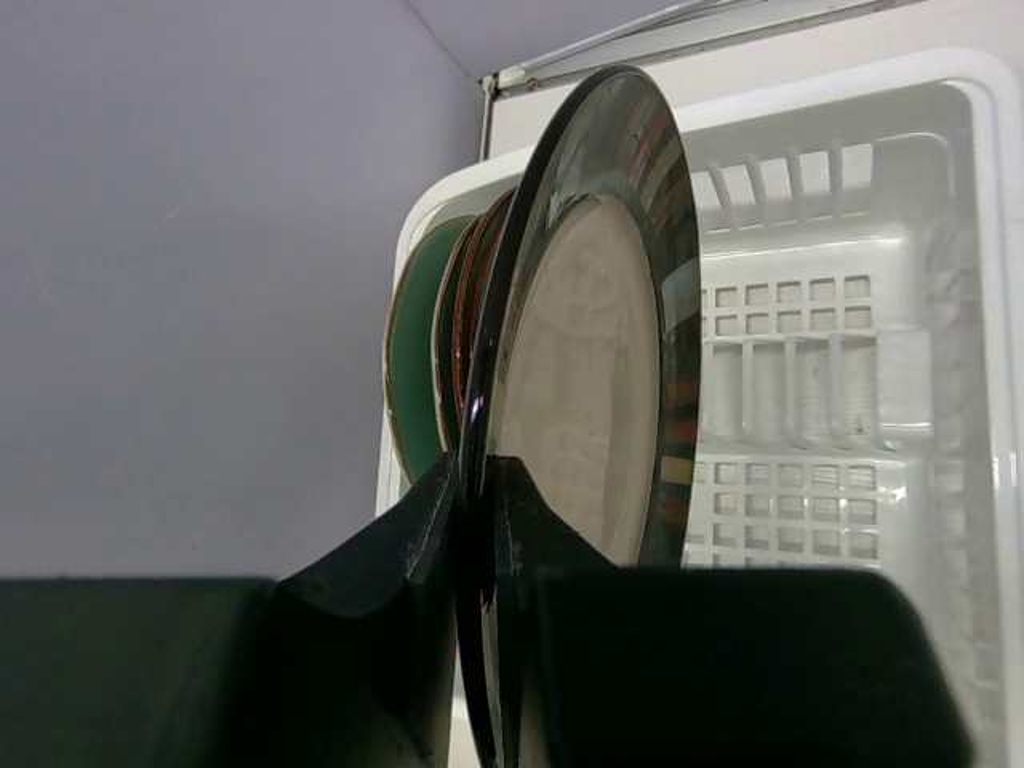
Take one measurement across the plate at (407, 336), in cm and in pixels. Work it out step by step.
True span ≈ 13.0 cm
Edge pixels: (402, 470), (435, 227)
Span in the image = √((435 - 402)² + (470 - 227)²) = 245 px
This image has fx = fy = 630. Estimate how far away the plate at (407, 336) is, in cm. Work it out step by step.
Depth = focal length × true span / span in the image = 630 × 13.0 / 245 = 33.4 cm
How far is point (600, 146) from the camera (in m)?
0.181
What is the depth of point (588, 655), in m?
0.036
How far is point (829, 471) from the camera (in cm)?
38.3
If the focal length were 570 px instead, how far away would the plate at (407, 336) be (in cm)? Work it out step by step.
Depth = focal length × true span / span in the image = 570 × 13.0 / 245 = 30.2 cm
